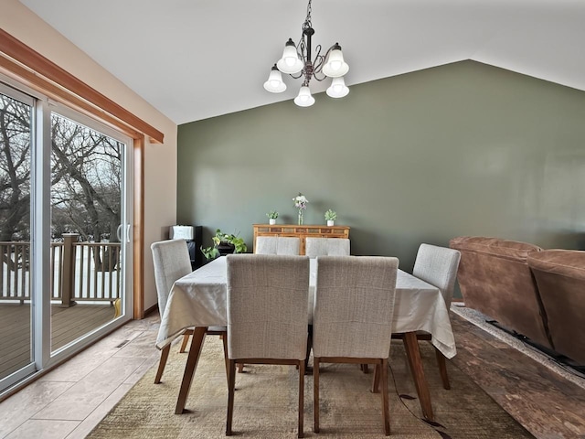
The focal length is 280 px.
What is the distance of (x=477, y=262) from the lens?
274cm

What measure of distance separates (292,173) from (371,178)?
1114 millimetres

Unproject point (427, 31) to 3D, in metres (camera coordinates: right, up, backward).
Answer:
(1.44, 2.01, -2.97)

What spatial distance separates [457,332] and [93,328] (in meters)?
3.46

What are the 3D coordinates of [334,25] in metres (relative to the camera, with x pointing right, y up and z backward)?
(0.39, 1.82, -2.61)

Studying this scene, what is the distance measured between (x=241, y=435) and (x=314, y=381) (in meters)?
0.45

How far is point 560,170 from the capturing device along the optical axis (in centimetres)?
389

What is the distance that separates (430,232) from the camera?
3857 millimetres

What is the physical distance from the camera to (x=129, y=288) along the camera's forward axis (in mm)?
2967

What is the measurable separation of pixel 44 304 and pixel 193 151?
8.28ft

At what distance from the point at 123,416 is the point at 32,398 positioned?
652 millimetres

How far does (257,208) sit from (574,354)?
3.36 metres

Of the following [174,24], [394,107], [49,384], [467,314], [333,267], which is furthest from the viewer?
[394,107]

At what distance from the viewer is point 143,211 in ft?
9.98

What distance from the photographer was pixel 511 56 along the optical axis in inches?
139

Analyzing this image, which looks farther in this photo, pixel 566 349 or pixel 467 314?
pixel 467 314

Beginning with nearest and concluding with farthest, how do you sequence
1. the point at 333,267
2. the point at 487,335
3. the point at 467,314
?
the point at 333,267 → the point at 487,335 → the point at 467,314

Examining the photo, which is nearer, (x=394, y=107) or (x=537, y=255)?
(x=537, y=255)

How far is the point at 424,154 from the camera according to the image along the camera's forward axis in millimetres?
3887

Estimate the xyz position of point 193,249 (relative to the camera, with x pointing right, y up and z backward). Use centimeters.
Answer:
(-128, -38, -359)

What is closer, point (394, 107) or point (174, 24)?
point (174, 24)

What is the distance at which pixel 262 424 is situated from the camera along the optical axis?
1494 mm

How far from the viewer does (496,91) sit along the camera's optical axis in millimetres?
3869
